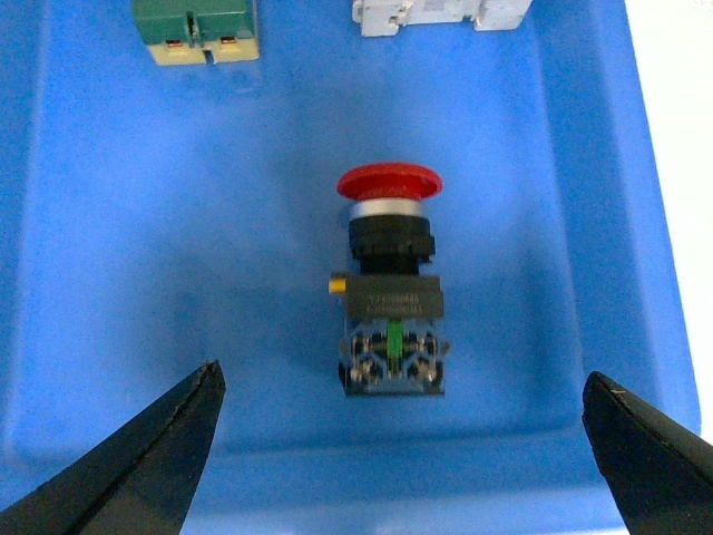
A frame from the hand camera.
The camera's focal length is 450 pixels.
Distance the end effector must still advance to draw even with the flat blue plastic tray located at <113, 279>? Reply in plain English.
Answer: The forward distance from the fingertips along the approach axis to the flat blue plastic tray located at <113, 279> is 7.5 centimetres.
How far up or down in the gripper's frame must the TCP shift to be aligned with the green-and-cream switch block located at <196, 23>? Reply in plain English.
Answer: In the gripper's own frame, the vertical correction needed to align with the green-and-cream switch block located at <196, 23> is 6.8 centimetres up.
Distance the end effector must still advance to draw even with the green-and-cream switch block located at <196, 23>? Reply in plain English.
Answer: The forward distance from the fingertips along the approach axis to the green-and-cream switch block located at <196, 23> is 11.6 centimetres.
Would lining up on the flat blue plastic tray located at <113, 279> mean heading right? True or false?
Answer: false
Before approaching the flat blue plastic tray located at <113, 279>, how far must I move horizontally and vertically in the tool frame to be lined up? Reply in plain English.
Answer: The sideways and vertical offset from the gripper's axis to the flat blue plastic tray located at <113, 279> is 10.6 centimetres left and 2.1 centimetres down.
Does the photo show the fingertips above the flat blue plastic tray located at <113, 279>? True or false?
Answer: False.
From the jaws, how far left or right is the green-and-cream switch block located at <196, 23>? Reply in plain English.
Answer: Measured sideways from the fingers, the position of the green-and-cream switch block located at <196, 23> is 6.9 centimetres left.
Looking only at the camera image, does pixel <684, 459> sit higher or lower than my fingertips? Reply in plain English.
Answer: Pixel <684, 459> is lower in the camera image.
